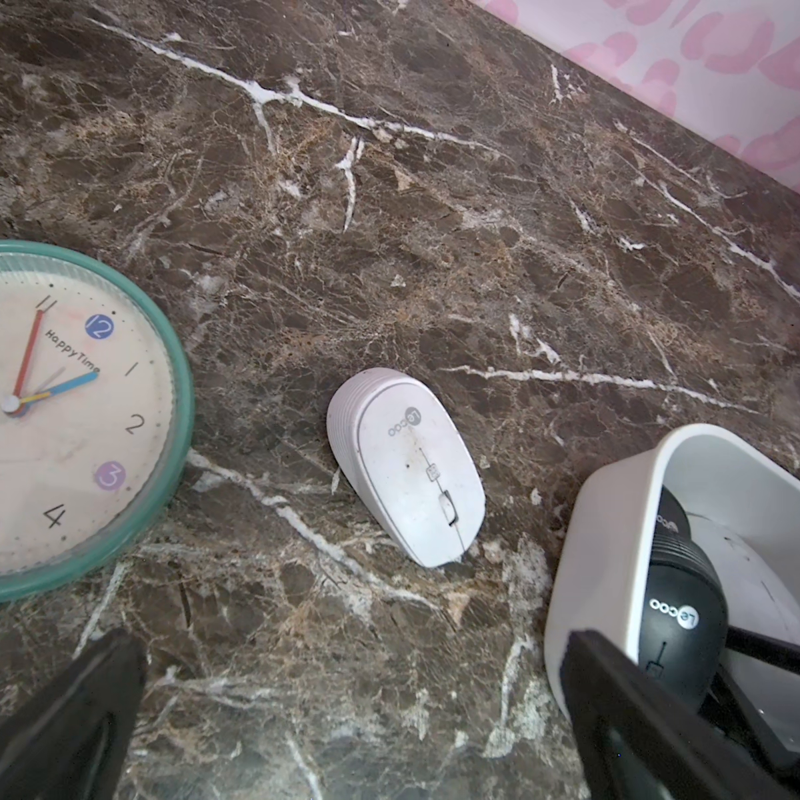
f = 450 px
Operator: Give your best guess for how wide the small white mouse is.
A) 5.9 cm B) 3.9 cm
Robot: A)
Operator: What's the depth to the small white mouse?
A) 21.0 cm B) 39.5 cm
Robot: A)
